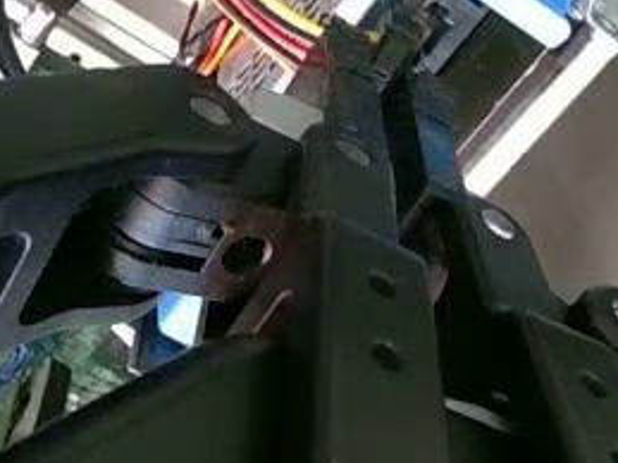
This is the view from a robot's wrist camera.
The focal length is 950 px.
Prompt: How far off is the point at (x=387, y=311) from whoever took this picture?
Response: About 8.9 cm.

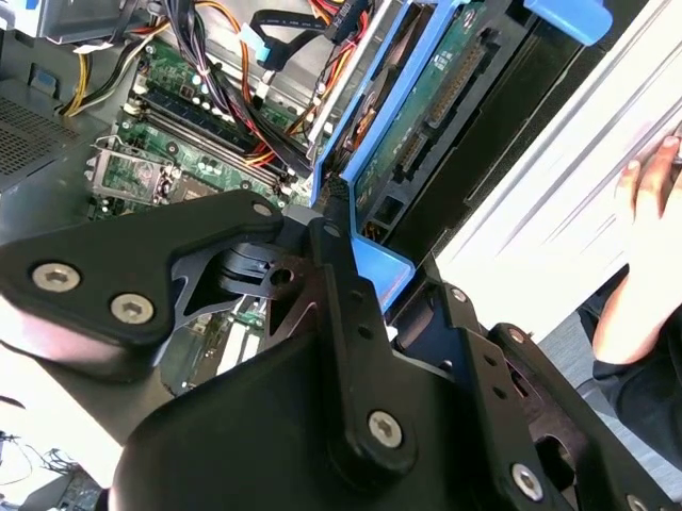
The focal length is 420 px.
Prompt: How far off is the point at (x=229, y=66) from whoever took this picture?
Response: About 36.3 cm.

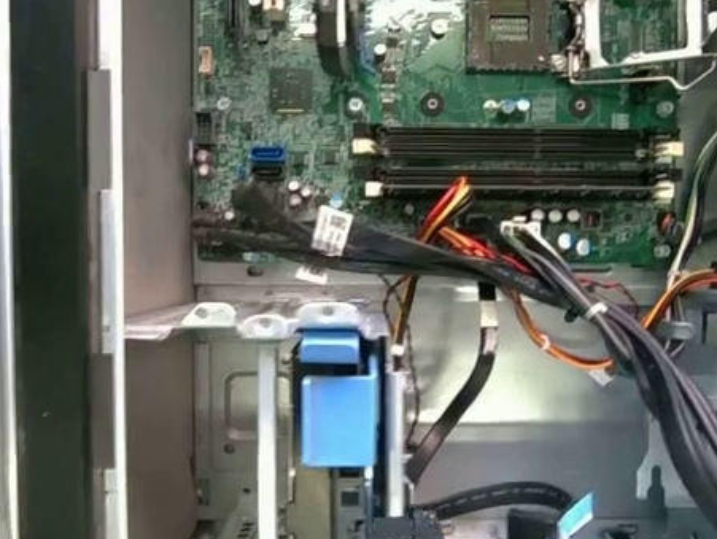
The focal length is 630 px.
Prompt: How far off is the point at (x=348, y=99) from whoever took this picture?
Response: About 31.9 cm.

